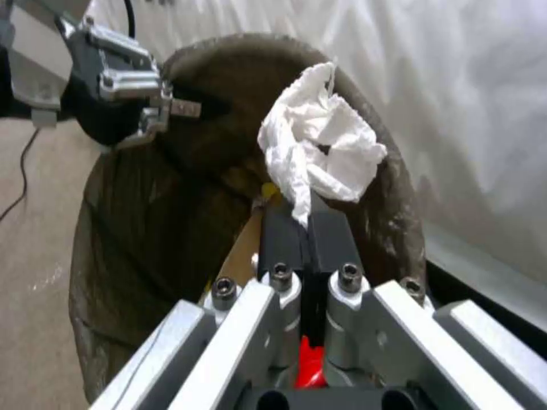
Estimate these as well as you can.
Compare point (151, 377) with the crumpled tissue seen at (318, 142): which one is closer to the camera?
point (151, 377)

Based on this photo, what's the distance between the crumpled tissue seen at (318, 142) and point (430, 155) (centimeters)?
roughly 23.4 centimeters

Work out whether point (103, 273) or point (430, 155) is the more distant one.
point (430, 155)

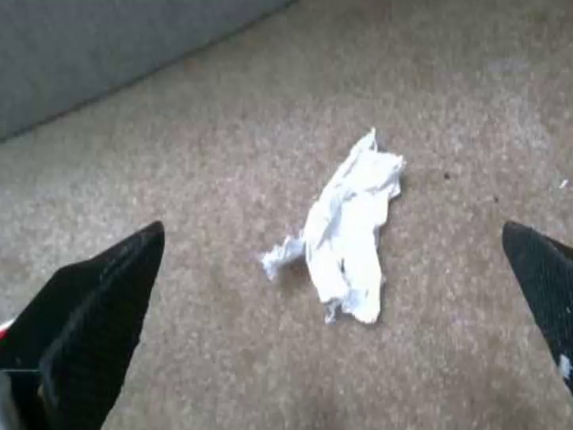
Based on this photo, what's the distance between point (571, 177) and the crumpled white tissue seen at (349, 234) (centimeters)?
roughly 16.0 centimeters

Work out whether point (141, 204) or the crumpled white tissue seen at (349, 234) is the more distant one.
point (141, 204)

